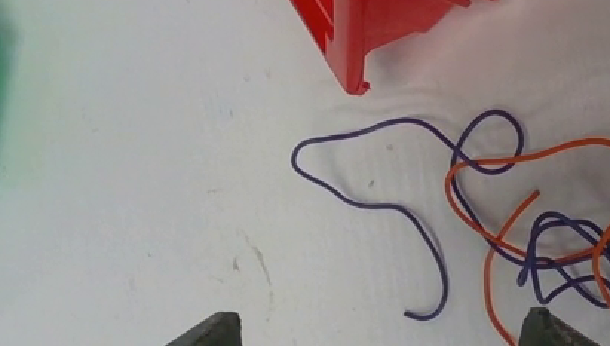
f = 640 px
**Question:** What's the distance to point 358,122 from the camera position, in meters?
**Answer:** around 0.262 m

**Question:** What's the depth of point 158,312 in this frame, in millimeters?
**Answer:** around 347 mm

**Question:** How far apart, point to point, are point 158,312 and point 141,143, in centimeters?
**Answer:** around 8.9 cm

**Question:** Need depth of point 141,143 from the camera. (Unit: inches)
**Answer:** around 13.4 in

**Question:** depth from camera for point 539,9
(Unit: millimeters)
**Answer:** around 214 mm

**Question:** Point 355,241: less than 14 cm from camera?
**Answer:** no

